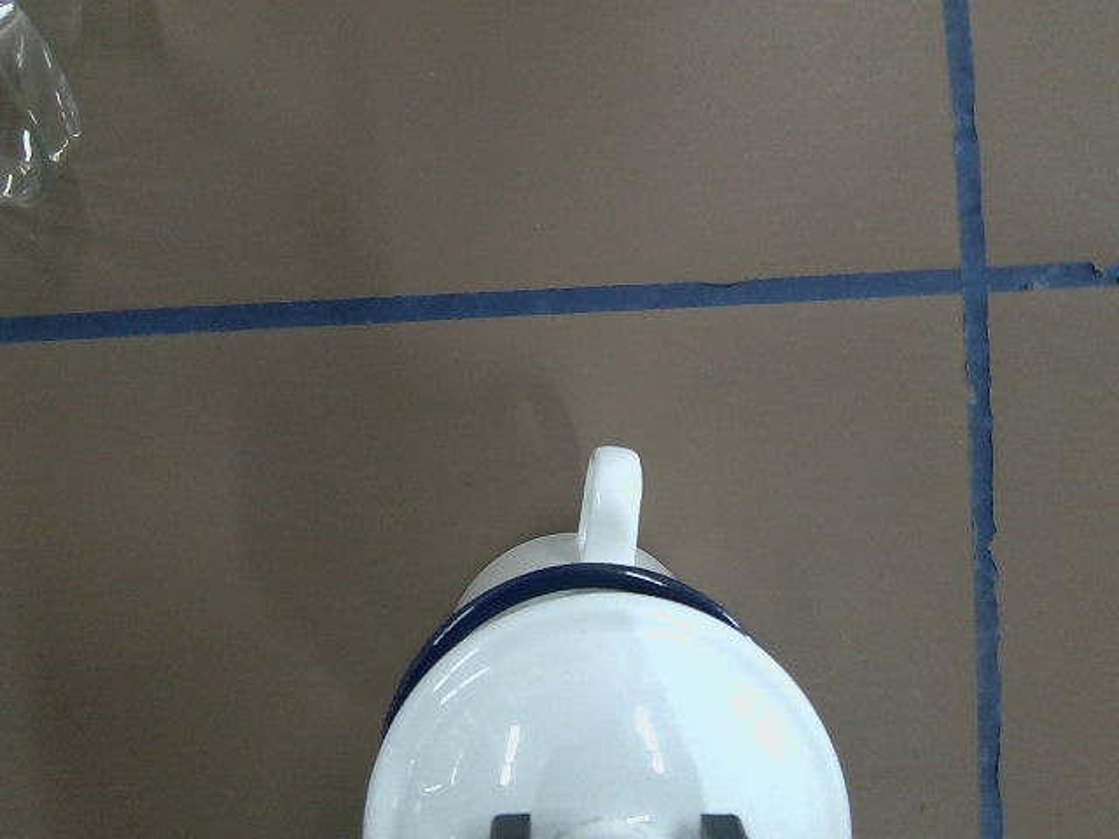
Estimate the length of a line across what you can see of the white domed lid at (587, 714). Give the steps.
Actual span ~ 8.9 cm
Opposite edges: (399, 714), (815, 714)
Apparent span = 815 - 399 = 416 px
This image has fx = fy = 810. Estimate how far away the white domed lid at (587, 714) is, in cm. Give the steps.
Depth = focal length * actual span / apparent span = 810 * 8.9 / 416 = 17.3 cm
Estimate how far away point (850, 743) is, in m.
0.309
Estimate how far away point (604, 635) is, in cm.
16.5
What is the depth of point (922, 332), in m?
0.306
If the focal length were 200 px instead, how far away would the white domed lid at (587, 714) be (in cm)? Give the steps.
Depth = focal length * actual span / apparent span = 200 * 8.9 / 416 = 4.3 cm
